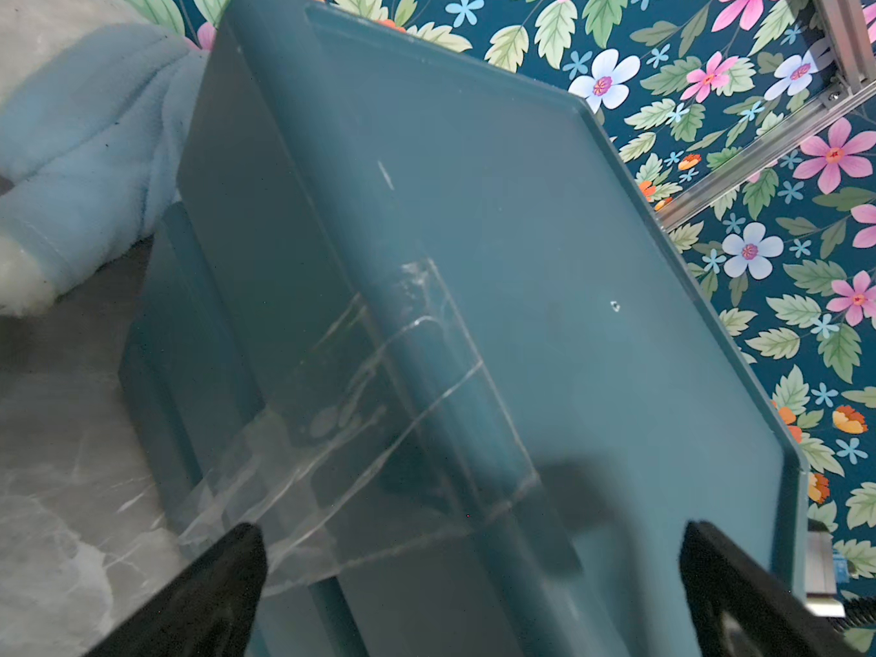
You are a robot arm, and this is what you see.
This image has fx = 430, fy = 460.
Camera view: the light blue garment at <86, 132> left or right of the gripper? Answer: Left
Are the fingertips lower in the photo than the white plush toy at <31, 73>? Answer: Yes
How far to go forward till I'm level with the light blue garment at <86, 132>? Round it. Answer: 0.16 meters
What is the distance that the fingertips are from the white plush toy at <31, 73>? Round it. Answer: 0.28 meters
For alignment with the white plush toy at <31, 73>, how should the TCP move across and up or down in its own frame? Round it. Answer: Left: 0.21 meters / up: 0.09 meters
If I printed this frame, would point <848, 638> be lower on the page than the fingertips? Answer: Yes
